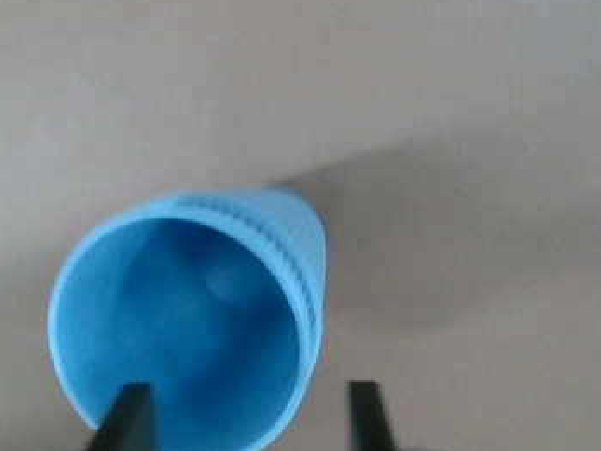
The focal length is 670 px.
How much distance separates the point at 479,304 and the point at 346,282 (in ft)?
0.21

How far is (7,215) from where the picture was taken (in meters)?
0.34

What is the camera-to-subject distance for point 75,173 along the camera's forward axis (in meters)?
0.33

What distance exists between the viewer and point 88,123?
327 mm

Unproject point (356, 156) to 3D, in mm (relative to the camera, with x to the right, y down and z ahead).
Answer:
(26, -33, 313)

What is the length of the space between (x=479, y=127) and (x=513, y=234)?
52 millimetres

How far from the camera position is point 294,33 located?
30.5 cm

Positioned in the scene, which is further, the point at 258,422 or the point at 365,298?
the point at 365,298

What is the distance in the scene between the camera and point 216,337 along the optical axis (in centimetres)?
27.7

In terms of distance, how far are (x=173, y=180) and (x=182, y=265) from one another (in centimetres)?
5.9

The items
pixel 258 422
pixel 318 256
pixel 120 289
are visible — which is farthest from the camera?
pixel 318 256

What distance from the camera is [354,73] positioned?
11.98 inches

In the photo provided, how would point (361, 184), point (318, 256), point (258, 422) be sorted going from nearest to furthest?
point (258, 422)
point (318, 256)
point (361, 184)

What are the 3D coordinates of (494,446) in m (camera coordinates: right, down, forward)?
(0.094, 0.107, 0.333)

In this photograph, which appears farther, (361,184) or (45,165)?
(45,165)

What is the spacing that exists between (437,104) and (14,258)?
0.752 feet

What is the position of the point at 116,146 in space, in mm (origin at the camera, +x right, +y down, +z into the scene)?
(-91, -40, 328)

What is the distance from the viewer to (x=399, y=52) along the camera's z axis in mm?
299

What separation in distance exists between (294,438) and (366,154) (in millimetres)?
152

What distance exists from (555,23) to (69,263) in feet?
0.73

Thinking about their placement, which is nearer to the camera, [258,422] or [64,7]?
[258,422]

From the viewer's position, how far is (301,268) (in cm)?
22.4

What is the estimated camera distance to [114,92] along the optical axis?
0.32 meters
